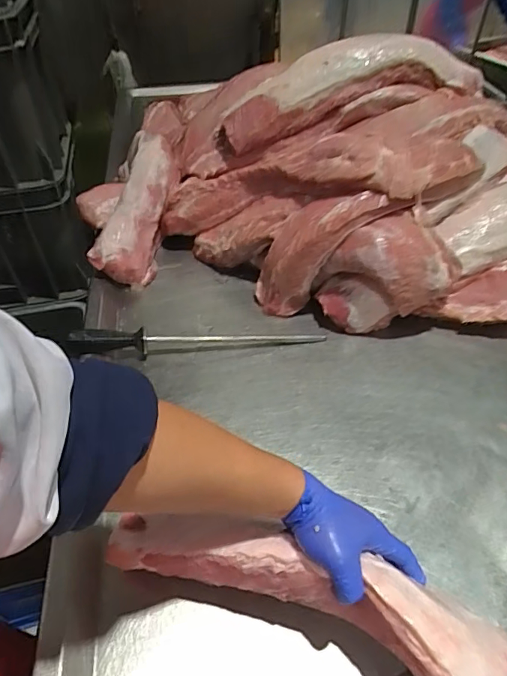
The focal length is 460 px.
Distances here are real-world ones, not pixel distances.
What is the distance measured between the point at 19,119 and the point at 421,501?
2.692 ft

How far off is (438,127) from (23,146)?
74.5cm

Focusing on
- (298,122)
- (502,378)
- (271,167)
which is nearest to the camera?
(502,378)

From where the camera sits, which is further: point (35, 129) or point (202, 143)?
point (202, 143)

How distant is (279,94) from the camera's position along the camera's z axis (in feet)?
2.869

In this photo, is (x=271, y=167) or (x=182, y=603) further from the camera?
(x=271, y=167)

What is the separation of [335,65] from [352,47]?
0.151 feet

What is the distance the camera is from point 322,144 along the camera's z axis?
0.792 m

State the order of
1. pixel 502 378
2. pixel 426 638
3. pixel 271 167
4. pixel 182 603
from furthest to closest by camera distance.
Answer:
pixel 271 167 → pixel 502 378 → pixel 182 603 → pixel 426 638

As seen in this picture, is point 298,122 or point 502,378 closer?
point 502,378

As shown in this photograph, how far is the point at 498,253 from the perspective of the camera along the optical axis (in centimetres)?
77.6

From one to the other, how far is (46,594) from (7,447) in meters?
0.305

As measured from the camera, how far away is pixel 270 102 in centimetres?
88.0

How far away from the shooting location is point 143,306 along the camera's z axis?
848 mm

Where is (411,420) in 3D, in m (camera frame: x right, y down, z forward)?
(0.226, 0.118, 0.657)

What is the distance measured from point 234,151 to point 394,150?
0.343m

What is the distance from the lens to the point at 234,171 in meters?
0.889

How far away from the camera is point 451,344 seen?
78.2 centimetres

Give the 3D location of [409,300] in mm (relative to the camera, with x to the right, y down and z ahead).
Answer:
(249, -61, 735)

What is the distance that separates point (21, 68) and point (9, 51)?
4.3 centimetres

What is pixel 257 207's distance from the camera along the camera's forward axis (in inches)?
35.33

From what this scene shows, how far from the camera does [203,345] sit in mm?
758

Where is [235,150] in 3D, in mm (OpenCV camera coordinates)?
(-38, -388, 946)
